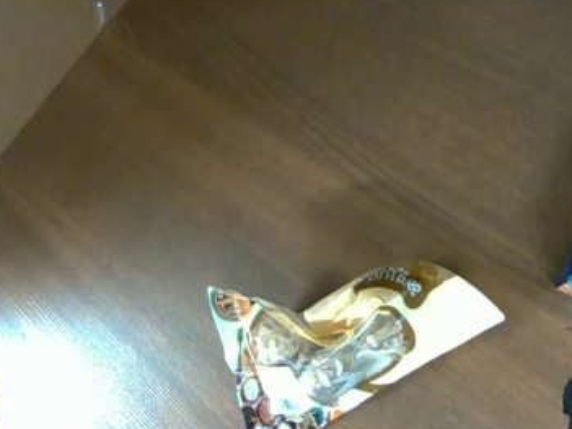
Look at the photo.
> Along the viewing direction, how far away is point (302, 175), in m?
Roughly 0.485 m
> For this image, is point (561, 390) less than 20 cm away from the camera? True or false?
False
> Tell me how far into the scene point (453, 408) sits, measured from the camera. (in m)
Roughly 0.403 m
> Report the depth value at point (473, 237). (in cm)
Roughly 43.2 cm
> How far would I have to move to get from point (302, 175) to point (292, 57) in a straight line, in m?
Roughly 0.125 m
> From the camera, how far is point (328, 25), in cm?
Roughly 52.1 cm
